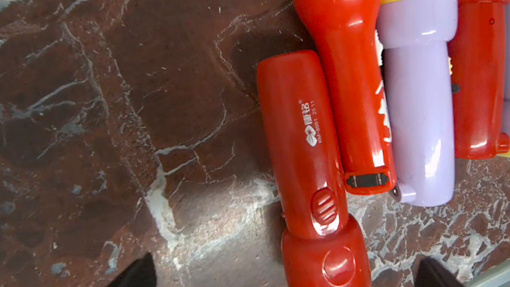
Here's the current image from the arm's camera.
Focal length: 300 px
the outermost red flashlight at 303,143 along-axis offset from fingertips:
61 millimetres
